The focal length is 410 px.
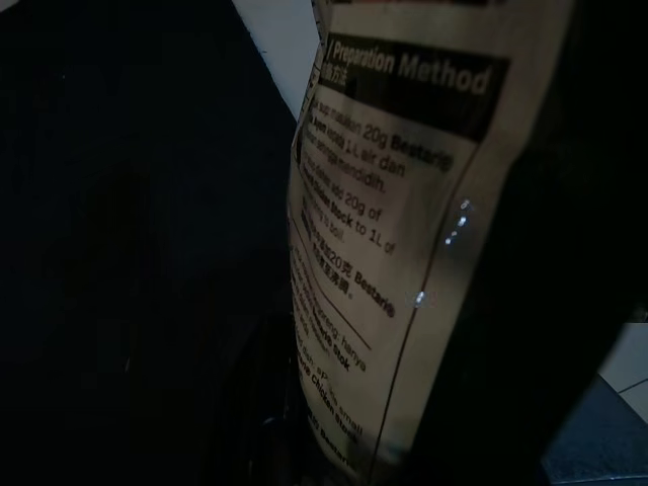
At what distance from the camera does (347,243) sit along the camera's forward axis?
2.42 inches

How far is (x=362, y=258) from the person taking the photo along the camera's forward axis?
6.0 cm

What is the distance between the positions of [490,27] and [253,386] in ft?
0.214

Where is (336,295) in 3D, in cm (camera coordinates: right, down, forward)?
(0.2, 0.8, 6.3)

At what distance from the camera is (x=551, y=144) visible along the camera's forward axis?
0.151 feet

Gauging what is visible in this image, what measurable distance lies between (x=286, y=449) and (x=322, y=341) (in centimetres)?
1.8

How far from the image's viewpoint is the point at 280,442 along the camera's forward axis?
0.216 feet

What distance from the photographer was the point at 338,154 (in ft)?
0.208

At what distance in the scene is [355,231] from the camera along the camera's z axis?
61 millimetres

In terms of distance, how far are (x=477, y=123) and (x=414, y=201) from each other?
1.3 cm

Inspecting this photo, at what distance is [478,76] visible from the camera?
0.049 meters

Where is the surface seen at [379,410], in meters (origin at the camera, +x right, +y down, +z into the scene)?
(0.008, 0.025, 0.060)

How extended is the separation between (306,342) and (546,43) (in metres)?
0.056

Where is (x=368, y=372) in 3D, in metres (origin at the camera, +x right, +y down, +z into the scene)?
(0.007, 0.019, 0.060)

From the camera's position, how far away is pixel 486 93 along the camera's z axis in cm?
4.9

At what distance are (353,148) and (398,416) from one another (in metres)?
0.040

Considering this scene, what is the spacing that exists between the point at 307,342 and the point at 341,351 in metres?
0.010

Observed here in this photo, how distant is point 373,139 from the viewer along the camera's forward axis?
59 millimetres
